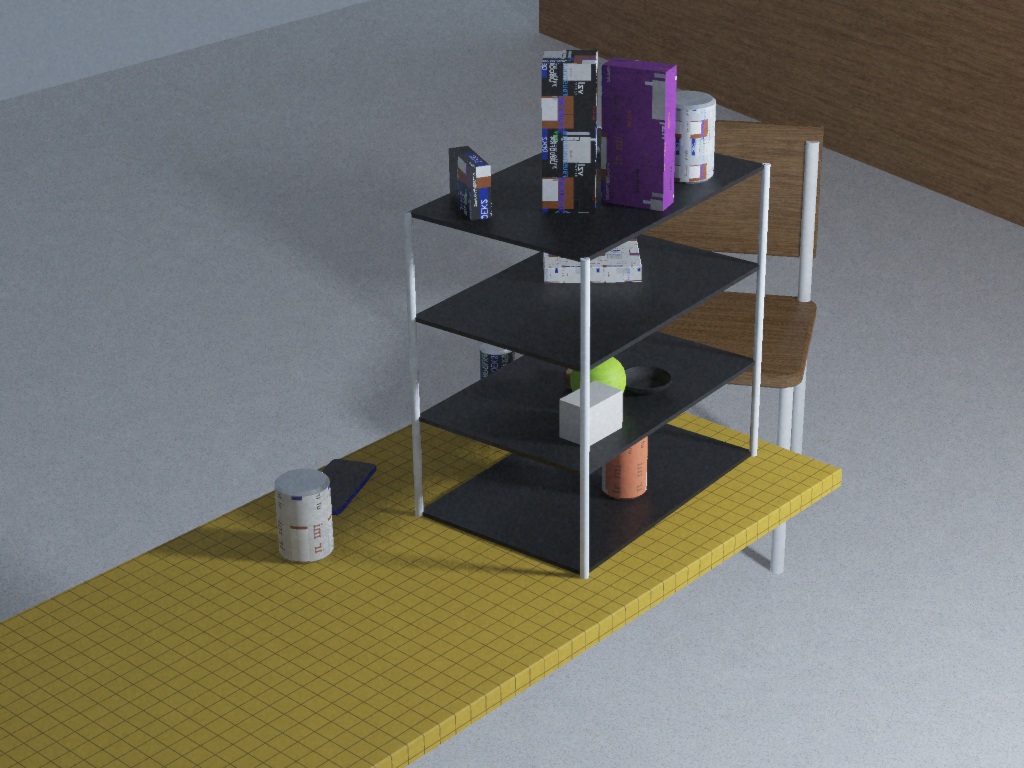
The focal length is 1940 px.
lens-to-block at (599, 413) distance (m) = 2.57
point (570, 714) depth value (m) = 3.62
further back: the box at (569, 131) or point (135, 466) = point (135, 466)
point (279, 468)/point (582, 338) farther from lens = point (279, 468)
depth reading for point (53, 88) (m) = 7.31
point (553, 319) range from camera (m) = 2.58
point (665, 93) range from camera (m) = 2.45
